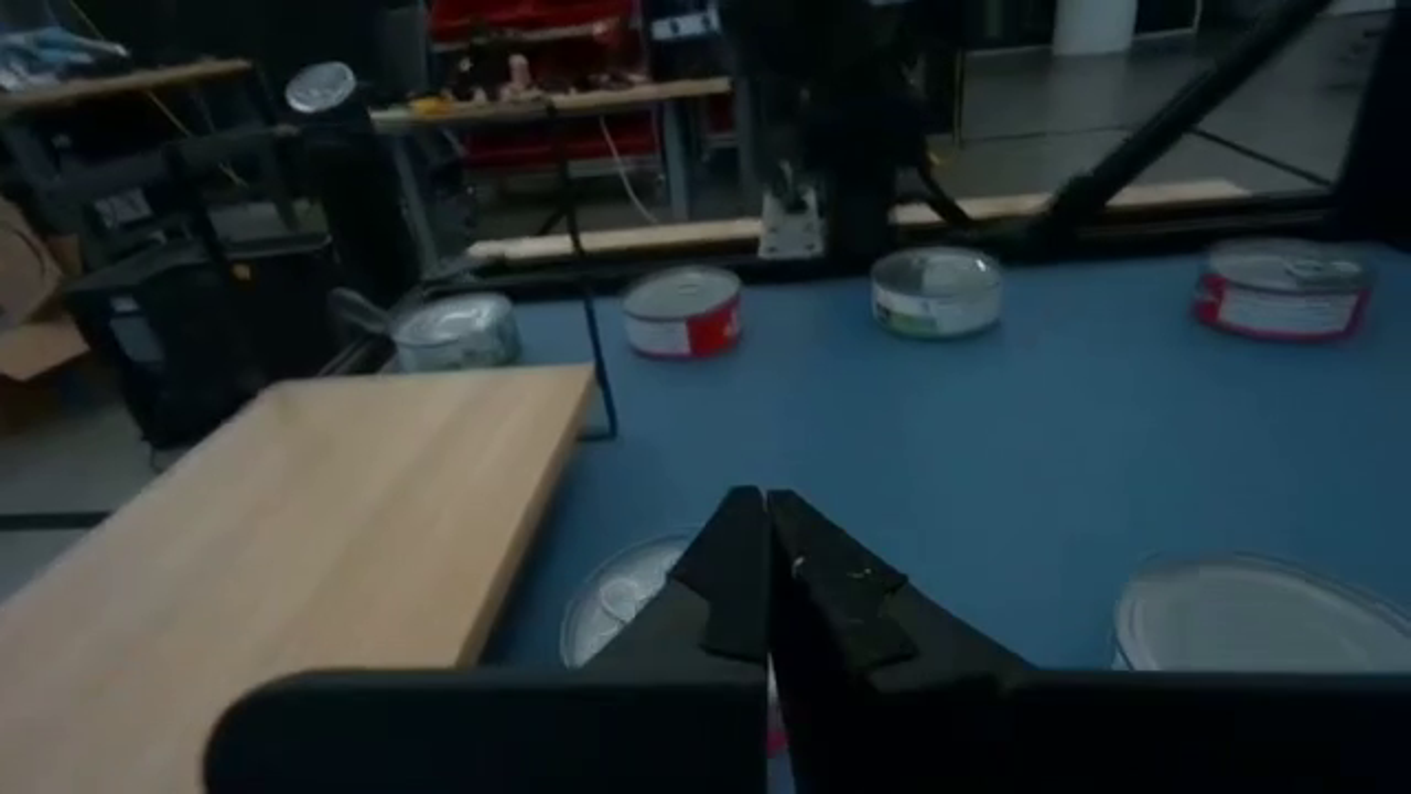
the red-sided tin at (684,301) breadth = 2.9 inches
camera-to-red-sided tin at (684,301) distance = 18.7 inches
